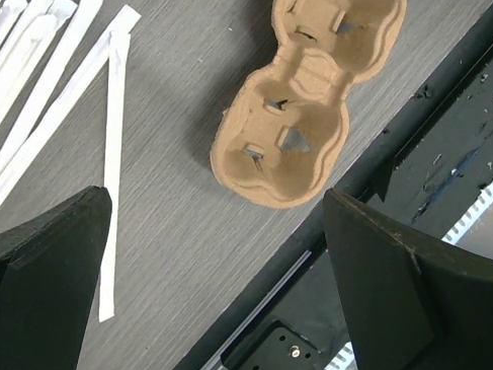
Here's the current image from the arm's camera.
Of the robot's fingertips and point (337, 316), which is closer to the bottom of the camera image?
point (337, 316)
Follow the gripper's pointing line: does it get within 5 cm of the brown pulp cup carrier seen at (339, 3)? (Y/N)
N
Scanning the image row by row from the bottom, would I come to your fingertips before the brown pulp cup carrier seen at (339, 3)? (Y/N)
Y
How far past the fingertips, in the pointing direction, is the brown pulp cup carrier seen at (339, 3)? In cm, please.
22.2 cm
